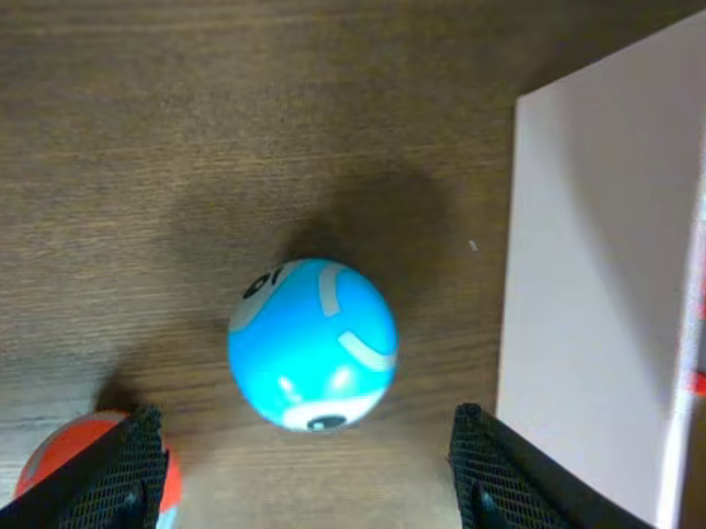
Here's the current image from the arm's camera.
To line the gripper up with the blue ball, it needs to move 0.1 cm to the right.
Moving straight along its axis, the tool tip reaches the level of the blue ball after 5.6 cm.
